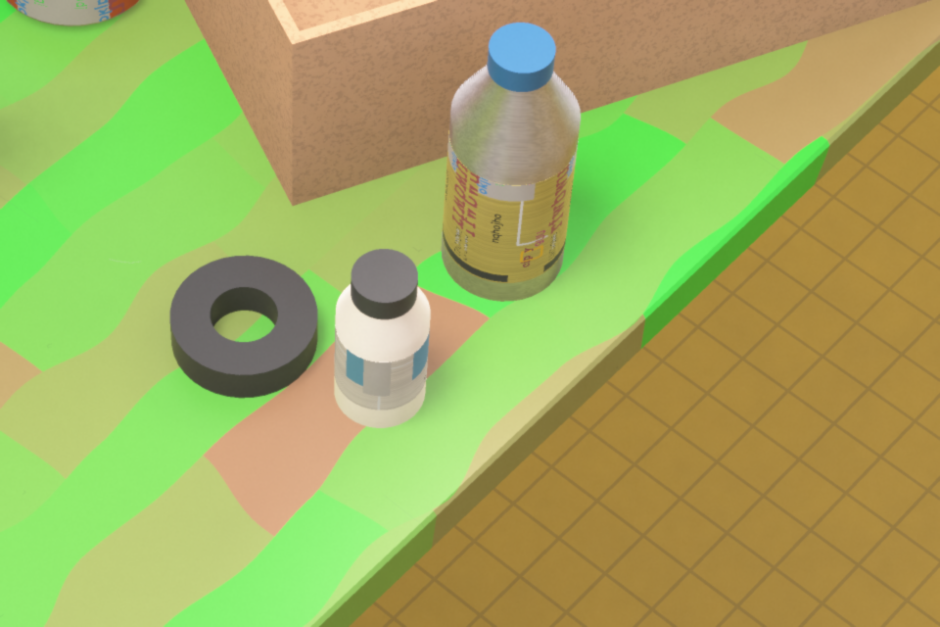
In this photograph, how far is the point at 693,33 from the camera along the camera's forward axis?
144.1 centimetres

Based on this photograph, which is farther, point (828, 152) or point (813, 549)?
point (813, 549)

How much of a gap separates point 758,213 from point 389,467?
0.241 m

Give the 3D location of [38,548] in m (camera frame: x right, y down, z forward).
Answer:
(-0.194, 0.105, 1.287)

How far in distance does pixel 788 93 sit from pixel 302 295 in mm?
288

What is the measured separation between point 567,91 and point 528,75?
0.043 meters

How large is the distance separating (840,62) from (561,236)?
21.1 centimetres

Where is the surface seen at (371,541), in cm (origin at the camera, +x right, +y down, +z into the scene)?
(-4.5, 10.3, 129.7)

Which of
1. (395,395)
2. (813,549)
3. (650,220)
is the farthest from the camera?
(813,549)

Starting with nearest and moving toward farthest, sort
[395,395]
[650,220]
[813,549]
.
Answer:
[395,395]
[650,220]
[813,549]

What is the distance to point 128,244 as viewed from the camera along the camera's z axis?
1.390m

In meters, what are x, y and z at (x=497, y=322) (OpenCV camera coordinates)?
(0.013, 0.004, 1.373)

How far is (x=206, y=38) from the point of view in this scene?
1.466 metres

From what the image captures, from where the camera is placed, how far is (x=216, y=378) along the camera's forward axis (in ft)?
4.364

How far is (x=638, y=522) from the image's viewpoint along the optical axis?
2.263m

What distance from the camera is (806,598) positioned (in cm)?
223.0

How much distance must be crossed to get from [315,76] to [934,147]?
4.144 feet

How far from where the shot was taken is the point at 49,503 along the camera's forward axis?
4.268 ft

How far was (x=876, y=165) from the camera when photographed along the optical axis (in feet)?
8.171

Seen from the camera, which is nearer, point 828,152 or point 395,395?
point 395,395

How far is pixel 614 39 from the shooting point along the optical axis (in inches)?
55.75

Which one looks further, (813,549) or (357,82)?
(813,549)

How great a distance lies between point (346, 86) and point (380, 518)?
8.16 inches
